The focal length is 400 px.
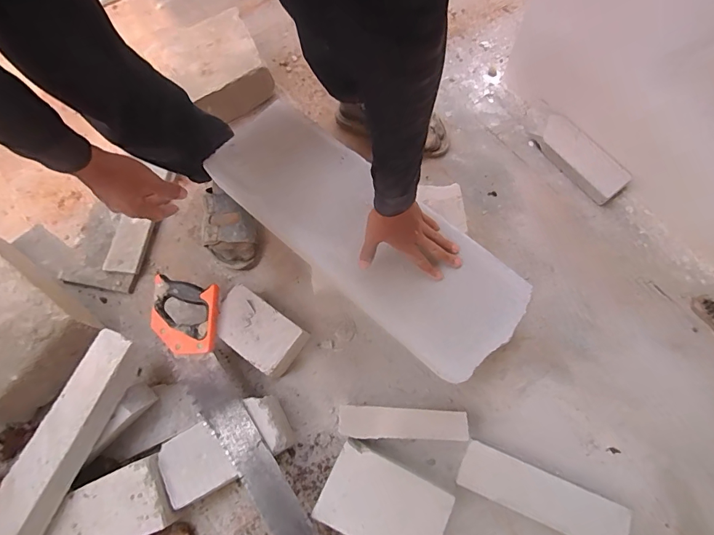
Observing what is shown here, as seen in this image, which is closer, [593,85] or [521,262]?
[521,262]

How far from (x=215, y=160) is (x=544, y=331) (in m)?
0.697

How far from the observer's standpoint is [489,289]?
1.976 feet

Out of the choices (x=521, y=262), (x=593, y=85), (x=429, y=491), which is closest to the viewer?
(x=429, y=491)

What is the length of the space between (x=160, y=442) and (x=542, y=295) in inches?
29.57

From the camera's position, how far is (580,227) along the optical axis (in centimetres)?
81.7

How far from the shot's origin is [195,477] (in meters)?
0.657

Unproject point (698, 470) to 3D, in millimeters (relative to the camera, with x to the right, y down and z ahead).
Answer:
(592, 351, 653)

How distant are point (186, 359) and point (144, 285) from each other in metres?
0.239

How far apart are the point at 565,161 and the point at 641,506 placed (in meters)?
0.656

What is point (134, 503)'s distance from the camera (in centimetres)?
63.4

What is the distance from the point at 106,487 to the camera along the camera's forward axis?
64.1cm

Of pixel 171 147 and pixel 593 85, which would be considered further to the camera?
pixel 593 85

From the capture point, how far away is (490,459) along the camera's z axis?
671 millimetres

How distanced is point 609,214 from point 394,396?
58.5cm

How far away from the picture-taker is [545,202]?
83.5 centimetres

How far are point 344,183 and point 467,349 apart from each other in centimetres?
34.5

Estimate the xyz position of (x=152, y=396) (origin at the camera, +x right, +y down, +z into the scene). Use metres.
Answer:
(-0.362, 0.230, 0.750)

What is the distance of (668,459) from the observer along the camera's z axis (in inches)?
26.06

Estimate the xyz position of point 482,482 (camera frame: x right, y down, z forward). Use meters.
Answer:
(0.213, 0.359, 0.659)

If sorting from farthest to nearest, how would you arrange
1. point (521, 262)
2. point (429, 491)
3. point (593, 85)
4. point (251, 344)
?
point (593, 85), point (521, 262), point (251, 344), point (429, 491)

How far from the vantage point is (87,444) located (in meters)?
0.624

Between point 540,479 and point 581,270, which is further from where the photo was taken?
point 581,270
